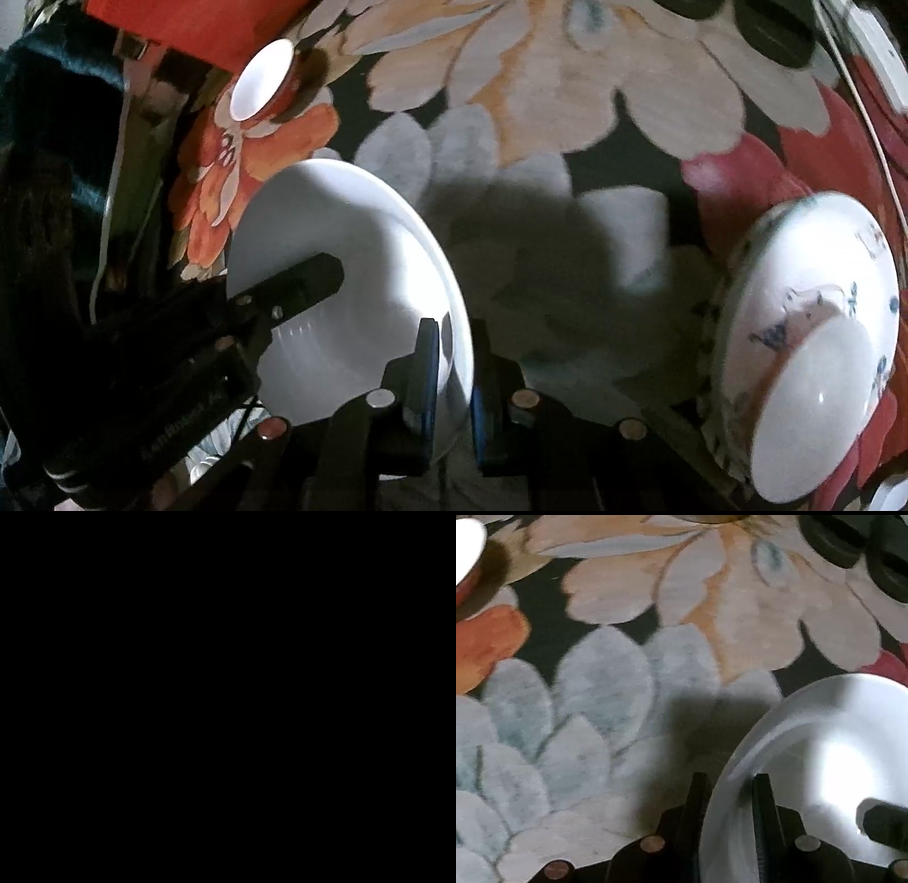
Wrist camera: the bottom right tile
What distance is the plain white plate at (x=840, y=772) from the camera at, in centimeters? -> About 12.9 centimeters.
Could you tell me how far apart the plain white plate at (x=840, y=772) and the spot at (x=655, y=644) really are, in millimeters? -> About 186 millimeters.
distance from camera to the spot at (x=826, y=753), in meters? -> About 0.129 meters.
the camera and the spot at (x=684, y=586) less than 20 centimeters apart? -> No.
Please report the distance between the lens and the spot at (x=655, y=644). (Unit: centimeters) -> About 26.8 centimeters.
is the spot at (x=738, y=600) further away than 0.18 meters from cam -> Yes.
